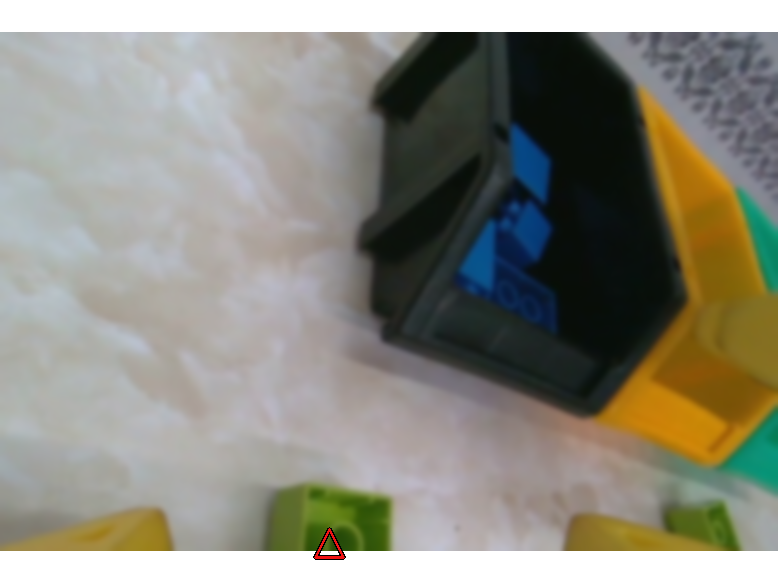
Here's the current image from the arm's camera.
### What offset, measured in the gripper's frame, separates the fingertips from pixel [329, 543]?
Left by 11 mm, down by 49 mm, forward by 44 mm.

